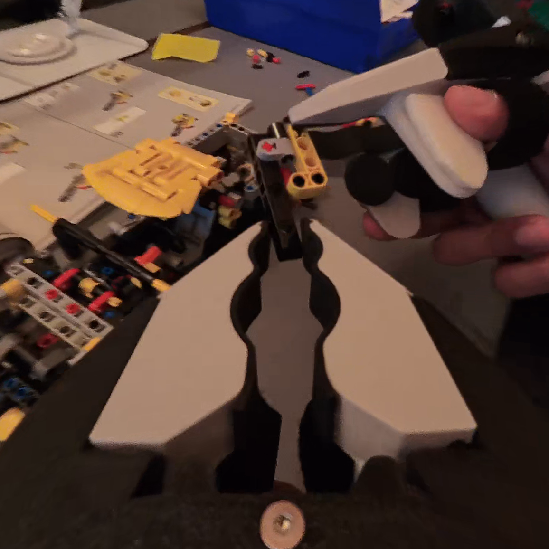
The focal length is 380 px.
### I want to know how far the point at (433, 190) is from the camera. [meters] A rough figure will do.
0.19 meters

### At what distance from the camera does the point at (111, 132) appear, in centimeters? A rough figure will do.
36 centimeters

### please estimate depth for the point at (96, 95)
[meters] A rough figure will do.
0.40 meters

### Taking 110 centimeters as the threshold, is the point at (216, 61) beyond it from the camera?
no

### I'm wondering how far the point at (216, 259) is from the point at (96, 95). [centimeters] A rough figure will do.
38 centimeters

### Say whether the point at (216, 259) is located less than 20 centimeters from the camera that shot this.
yes

